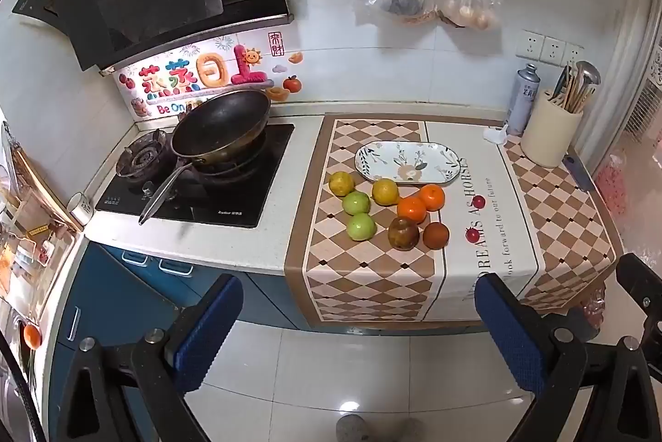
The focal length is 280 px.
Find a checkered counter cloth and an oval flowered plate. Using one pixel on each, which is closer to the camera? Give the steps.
Checkered counter cloth: at (356, 276), depth ≈ 55.4 cm
Oval flowered plate: at (384, 152), depth ≈ 77.6 cm
Comparison: 55.4 < 77.6
Answer: checkered counter cloth
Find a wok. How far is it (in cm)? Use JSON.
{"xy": [221, 126], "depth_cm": 79.0}
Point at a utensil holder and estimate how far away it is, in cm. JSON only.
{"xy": [551, 133], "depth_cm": 65.2}
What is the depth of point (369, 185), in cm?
70.9
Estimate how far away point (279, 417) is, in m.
0.901
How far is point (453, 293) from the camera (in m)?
0.591
